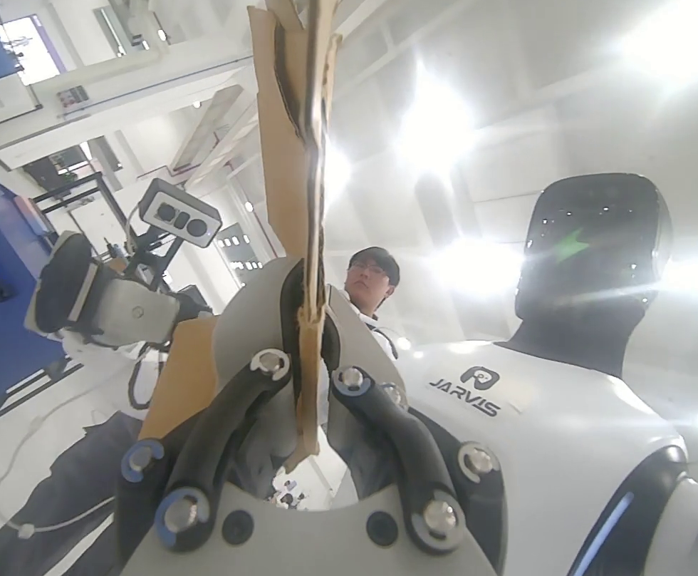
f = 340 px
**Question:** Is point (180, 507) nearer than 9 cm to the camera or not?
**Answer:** Yes.

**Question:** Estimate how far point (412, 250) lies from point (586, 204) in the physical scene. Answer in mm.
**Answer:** 5350 mm

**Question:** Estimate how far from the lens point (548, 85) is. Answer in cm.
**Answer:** 357.2 cm from the camera.

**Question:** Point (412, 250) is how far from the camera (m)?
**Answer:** It's 5.740 m away.

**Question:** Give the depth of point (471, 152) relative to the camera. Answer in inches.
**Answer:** Depth: 176.1 in.

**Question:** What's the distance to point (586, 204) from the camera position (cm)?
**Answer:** Looks like 46.3 cm.

